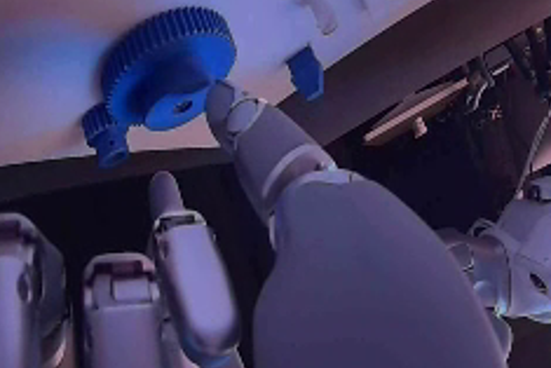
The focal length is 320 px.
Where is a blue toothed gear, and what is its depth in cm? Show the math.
Pixel: (160, 73)
Edge pixels: (107, 100), (231, 38)
Span in the image = sqrt((231 - 107)^2 + (100 - 38)^2) = 139 px
Physical span ≈ 5.4 cm
Distance from the camera = focal length * physical span / span in the image = 320 * 5.4 / 139 = 12.4 cm
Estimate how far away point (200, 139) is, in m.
0.26
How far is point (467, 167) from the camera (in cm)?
214.2
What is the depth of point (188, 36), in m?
0.11
